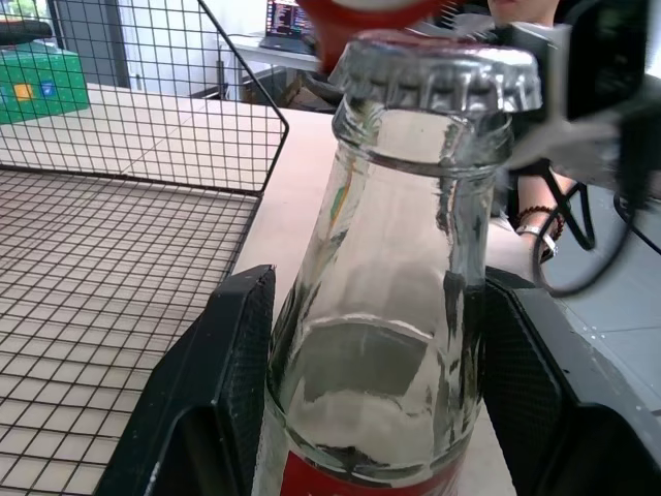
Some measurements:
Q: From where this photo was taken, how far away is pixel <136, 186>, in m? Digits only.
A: 0.401
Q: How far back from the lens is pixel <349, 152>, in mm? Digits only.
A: 79
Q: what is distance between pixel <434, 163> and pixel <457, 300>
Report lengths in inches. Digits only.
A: 1.0
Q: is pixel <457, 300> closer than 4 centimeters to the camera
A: nope
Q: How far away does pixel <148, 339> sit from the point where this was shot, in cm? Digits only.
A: 23.6
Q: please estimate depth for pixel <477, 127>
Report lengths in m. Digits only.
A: 0.071
